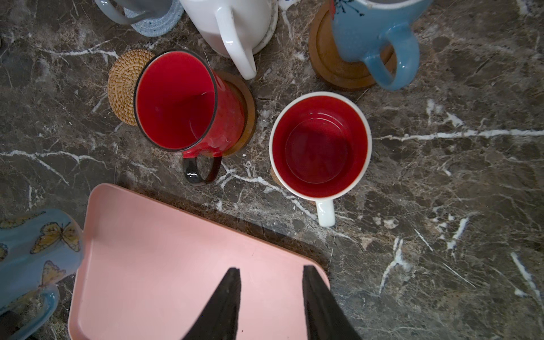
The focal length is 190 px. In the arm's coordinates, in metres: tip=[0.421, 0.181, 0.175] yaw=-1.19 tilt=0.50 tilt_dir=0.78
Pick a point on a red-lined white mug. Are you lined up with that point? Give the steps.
Red-lined white mug: pixel (320, 148)
Going straight down, the gripper lands at: (295, 208)
Gap right in the image ~ 0.030 m
Gap up in the image ~ 0.073 m
Image right, in the arm's axes = (cos(yaw), sin(yaw)) = (cos(-1.19), sin(-1.19)) = (0.372, -0.928)
Image up, in the arm's axes = (-sin(yaw), cos(yaw)) = (0.928, 0.372)
Move = gap right * image right + gap up * image up = 0.030 * (0.372, -0.928) + 0.073 * (0.928, 0.372) = (0.079, -0.001) m
New position = tip + move = (0.421, 0.181) + (0.079, -0.001) = (0.500, 0.180) m
Distance to move = sqrt(0.079**2 + (-0.001)**2) = 0.079 m
Lined up (within 0.02 m)? 0.079 >= 0.02, so no
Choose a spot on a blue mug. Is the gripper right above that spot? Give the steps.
Blue mug: pixel (371, 25)
Going straight down, the gripper lands at: (295, 208)
Gap right in the image ~ 0.063 m
Gap up in the image ~ 0.149 m
Image right, in the arm's axes = (cos(yaw), sin(yaw)) = (cos(-1.19), sin(-1.19)) = (0.372, -0.928)
Image up, in the arm's axes = (-sin(yaw), cos(yaw)) = (0.928, 0.372)
Move = gap right * image right + gap up * image up = 0.063 * (0.372, -0.928) + 0.149 * (0.928, 0.372) = (0.162, -0.003) m
New position = tip + move = (0.421, 0.181) + (0.162, -0.003) = (0.583, 0.178) m
Distance to move = sqrt(0.162**2 + (-0.003)**2) = 0.162 m
Lined up (within 0.02 m)? 0.162 >= 0.02, so no
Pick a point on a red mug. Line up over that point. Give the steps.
Red mug: pixel (187, 108)
Going straight down, the gripper lands at: (295, 208)
Gap right in the image ~ -0.140 m
Gap up in the image ~ 0.125 m
Image right, in the arm's axes = (cos(yaw), sin(yaw)) = (cos(-1.19), sin(-1.19)) = (0.372, -0.928)
Image up, in the arm's axes = (-sin(yaw), cos(yaw)) = (0.928, 0.372)
Move = gap right * image right + gap up * image up = -0.140 * (0.372, -0.928) + 0.125 * (0.928, 0.372) = (0.064, 0.176) m
New position = tip + move = (0.421, 0.181) + (0.064, 0.176) = (0.485, 0.357) m
Distance to move = sqrt(0.064**2 + 0.176**2) = 0.187 m
Already lined up (within 0.02 m)? 0.187 >= 0.02, so no
